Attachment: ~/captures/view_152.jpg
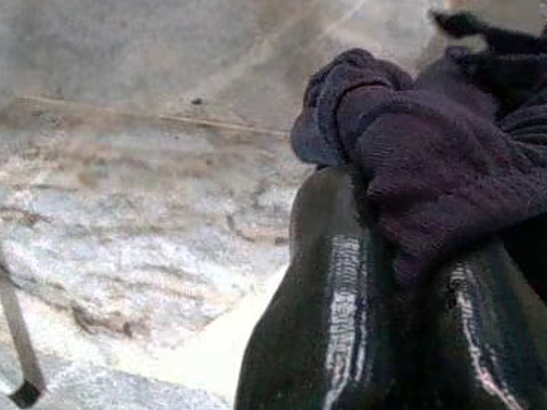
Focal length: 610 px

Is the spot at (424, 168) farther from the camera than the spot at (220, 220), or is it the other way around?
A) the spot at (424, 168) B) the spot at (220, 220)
B)

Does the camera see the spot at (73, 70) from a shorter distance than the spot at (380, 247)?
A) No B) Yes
A)

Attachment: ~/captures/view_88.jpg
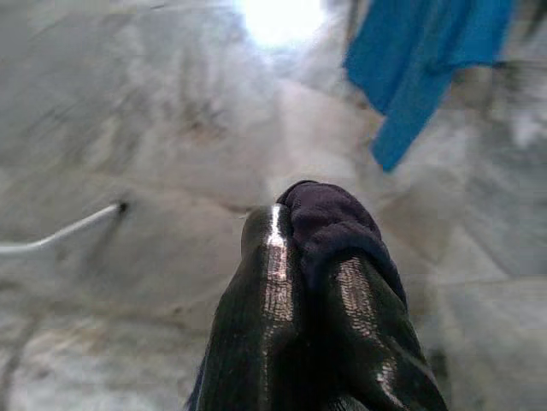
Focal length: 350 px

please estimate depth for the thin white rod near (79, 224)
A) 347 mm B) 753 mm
B)

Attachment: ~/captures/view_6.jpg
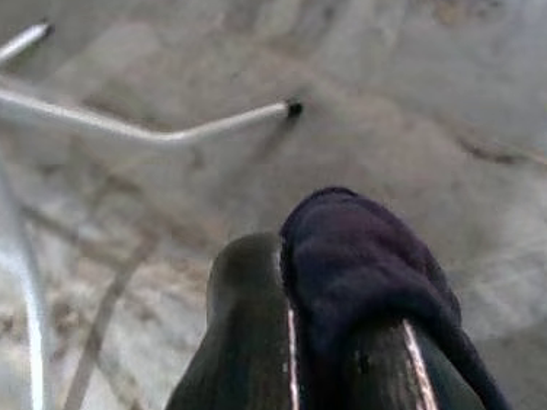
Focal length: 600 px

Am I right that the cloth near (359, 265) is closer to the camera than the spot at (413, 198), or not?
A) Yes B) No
A)

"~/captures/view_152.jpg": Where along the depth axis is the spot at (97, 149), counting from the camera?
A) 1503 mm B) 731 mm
B)

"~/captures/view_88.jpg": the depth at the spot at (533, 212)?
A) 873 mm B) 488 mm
A)

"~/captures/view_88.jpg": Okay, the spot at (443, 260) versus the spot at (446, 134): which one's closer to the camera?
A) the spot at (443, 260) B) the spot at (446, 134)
A)

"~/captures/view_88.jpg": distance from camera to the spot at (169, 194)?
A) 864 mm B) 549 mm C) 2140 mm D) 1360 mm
A)

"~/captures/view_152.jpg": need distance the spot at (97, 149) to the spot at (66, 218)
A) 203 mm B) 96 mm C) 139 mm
B)

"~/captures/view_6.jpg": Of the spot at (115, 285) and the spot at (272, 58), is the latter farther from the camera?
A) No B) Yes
B)

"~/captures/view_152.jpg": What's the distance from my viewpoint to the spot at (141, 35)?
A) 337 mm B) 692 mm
B)

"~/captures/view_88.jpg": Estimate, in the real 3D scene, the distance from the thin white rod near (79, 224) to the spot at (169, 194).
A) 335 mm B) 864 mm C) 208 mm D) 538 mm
C)

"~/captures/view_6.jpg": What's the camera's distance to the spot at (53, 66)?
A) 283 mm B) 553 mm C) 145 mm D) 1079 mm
D)

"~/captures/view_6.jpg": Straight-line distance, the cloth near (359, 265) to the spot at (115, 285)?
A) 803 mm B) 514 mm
A)

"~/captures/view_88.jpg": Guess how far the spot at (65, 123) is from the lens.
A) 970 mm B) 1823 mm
A)

